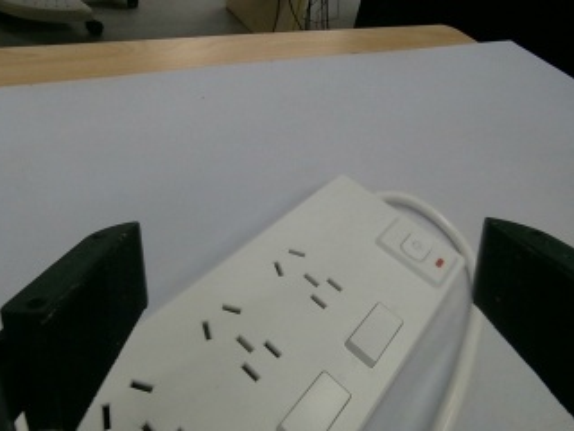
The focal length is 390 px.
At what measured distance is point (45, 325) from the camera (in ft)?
0.196

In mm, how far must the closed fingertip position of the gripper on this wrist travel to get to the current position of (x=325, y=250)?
81

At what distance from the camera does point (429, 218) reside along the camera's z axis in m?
0.258

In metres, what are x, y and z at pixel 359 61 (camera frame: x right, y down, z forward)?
(0.076, -0.162, 0.412)

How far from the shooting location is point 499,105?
413mm

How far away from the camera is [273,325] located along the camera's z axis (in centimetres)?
15.8

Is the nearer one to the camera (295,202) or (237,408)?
(237,408)

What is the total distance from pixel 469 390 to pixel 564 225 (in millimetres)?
175

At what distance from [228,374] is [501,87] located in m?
0.451

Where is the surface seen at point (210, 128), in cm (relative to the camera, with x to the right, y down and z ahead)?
(-5.5, -6.2, 27.6)

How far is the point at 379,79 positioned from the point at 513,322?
34.6cm

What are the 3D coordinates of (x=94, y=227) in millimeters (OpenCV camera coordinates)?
(-101, 6, 198)

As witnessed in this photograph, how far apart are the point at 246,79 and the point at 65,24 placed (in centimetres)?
168.3

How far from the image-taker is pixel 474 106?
1.304 feet

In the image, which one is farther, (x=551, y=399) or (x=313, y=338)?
(x=551, y=399)

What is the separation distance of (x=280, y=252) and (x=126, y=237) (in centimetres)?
10.4

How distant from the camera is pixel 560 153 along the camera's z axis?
1.209 feet

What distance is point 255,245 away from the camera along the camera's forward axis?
18.4cm

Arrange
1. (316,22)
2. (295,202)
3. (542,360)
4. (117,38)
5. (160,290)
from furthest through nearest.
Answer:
(316,22)
(117,38)
(295,202)
(160,290)
(542,360)

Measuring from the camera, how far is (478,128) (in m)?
0.367

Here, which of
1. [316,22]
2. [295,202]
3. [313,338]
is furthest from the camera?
[316,22]

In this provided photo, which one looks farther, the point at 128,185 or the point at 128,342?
the point at 128,185

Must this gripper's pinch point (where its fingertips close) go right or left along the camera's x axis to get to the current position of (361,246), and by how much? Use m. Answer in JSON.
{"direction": "right", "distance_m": 0.032}

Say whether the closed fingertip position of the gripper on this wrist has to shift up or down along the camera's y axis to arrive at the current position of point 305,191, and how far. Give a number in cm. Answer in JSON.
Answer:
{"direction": "up", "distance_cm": 2.2}

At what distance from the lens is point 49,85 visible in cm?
27.0

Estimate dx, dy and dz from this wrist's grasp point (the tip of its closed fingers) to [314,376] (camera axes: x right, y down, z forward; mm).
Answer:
(6, 55, 35)

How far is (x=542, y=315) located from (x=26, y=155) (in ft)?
0.836
